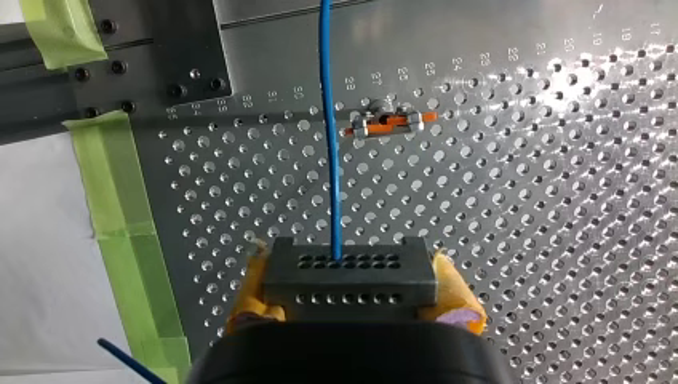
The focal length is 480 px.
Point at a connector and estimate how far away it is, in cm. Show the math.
Position in the image: (349, 277)
Edges: (264, 279), (434, 279)
Span in the image = 434 − 264 = 170 px
Actual span ≈ 4.1 cm
Distance from the camera = focal length × actual span ÷ span in the image = 480 × 4.1 ÷ 170 = 11.6 cm
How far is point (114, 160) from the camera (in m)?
0.385
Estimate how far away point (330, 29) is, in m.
0.355
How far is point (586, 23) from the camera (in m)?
0.345
